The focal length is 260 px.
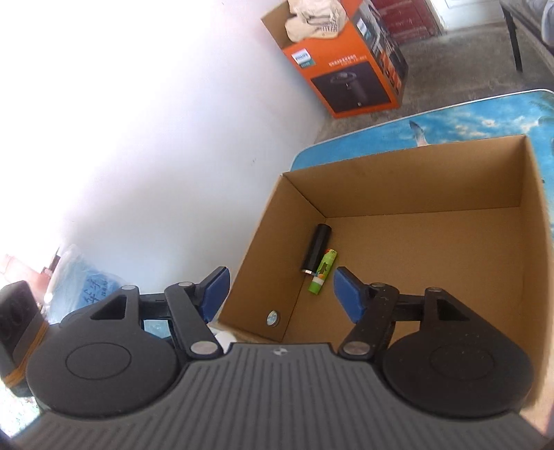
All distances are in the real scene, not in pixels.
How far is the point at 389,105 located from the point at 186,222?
1111mm

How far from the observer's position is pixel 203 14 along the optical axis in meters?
0.922

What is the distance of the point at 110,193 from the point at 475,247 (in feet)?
3.027

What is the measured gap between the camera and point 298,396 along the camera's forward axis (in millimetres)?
40

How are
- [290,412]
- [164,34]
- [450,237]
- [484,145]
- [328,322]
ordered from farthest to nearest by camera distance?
[164,34], [328,322], [450,237], [484,145], [290,412]

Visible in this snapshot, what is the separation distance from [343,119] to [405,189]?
125.5 centimetres

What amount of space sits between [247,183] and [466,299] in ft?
3.200

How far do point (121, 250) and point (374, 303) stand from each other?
34.08 inches

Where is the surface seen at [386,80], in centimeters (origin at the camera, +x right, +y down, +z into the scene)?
(50.5, -62.6, 104.7)

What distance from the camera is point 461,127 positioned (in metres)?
0.333

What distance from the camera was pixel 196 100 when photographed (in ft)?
3.058

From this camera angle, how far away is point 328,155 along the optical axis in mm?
519

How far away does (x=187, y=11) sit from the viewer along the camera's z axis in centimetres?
86.3

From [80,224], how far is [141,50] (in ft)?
2.226

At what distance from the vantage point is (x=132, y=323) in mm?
60

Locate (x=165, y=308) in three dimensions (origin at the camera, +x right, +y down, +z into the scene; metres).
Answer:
(-0.042, 0.035, 0.083)

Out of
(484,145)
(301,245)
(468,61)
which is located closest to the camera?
(484,145)

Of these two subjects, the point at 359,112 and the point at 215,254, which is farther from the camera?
the point at 359,112

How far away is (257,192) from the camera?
114.3 centimetres

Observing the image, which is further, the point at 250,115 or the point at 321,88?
the point at 321,88

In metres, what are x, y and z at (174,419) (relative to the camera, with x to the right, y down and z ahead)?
(-0.019, 0.038, 0.033)

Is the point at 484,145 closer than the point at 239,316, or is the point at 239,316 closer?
the point at 484,145

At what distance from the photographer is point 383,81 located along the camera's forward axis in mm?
1060
